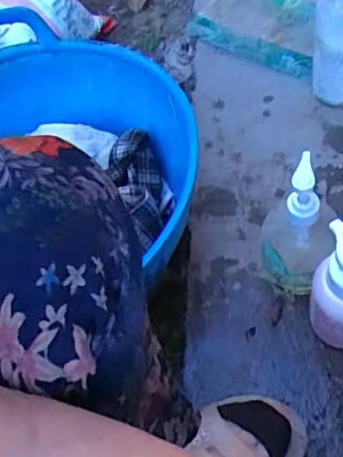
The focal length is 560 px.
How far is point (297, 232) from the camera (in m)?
0.502
